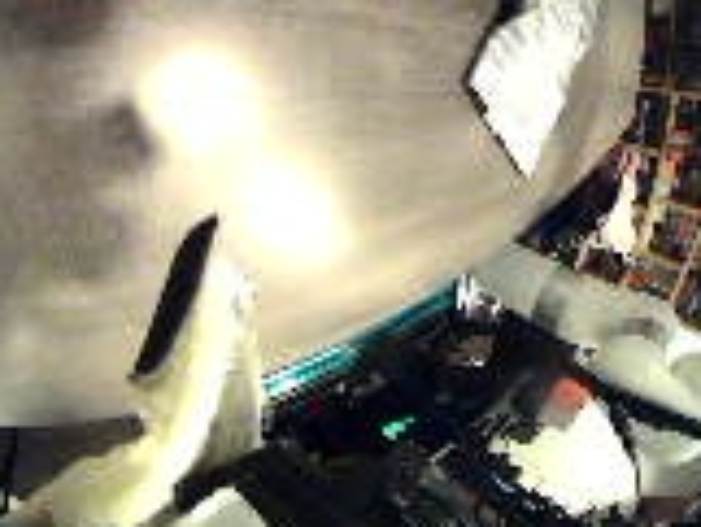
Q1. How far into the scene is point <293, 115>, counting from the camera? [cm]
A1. 15.4

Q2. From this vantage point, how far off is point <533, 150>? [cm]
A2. 30.7

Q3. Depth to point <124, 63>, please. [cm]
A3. 9.8

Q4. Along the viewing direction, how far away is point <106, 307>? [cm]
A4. 15.2

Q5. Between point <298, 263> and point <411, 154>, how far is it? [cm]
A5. 10.5

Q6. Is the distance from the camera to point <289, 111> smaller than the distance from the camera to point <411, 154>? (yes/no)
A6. yes

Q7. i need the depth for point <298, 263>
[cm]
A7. 20.8

